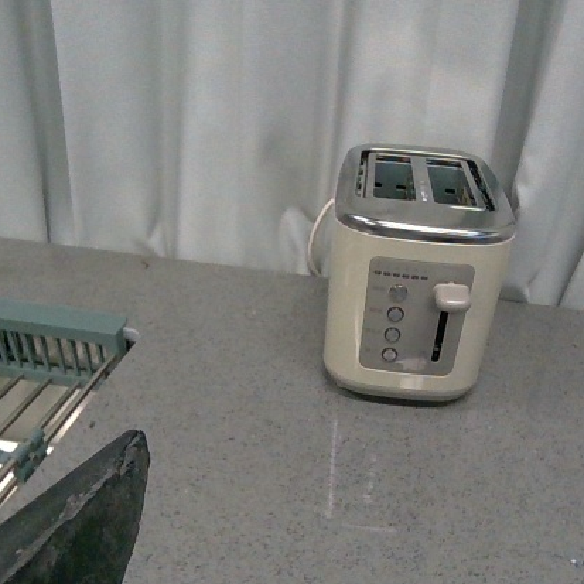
Edge to edge, how wide is the toaster? Tell me briefly.
Close to 14.2 cm.
Checking: how far is the toaster from my camera right now? Tell me briefly.
Roughly 43.5 cm.
